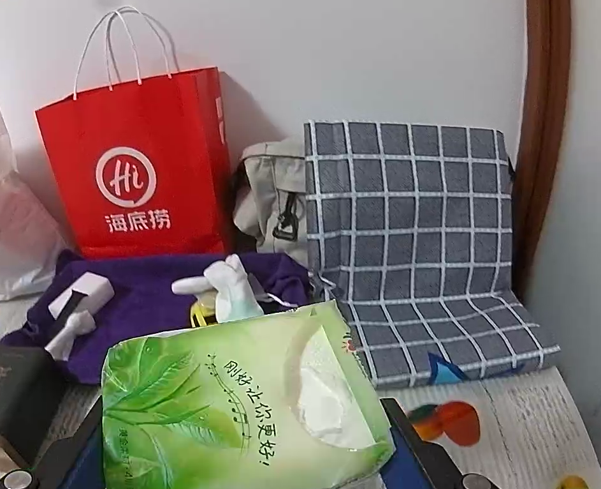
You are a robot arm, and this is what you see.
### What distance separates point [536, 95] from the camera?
about 49.7 centimeters

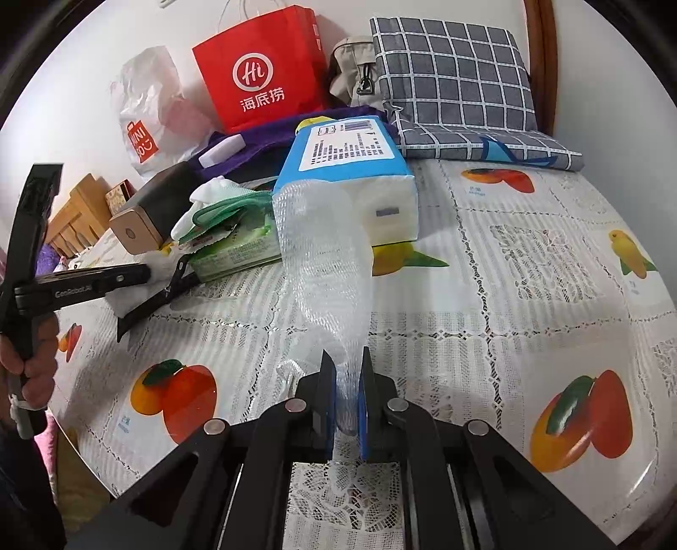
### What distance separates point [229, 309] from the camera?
about 16.5 centimeters

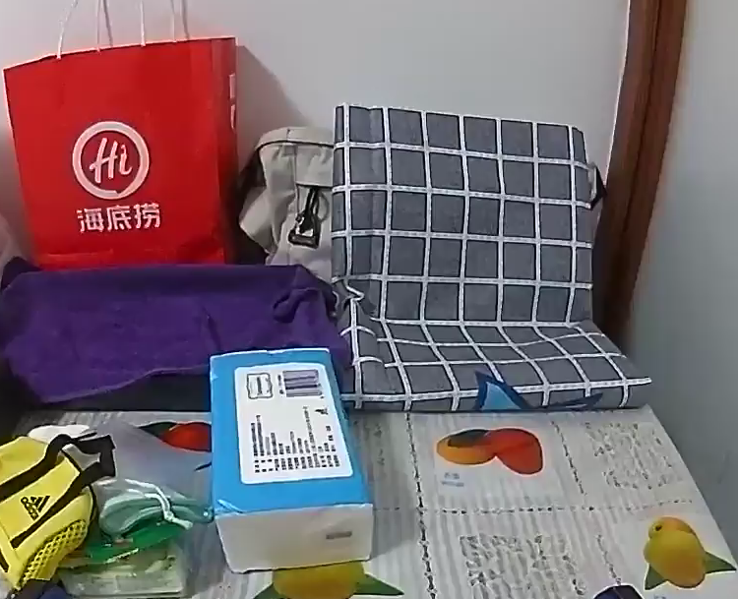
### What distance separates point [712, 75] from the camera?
about 56.4 centimeters

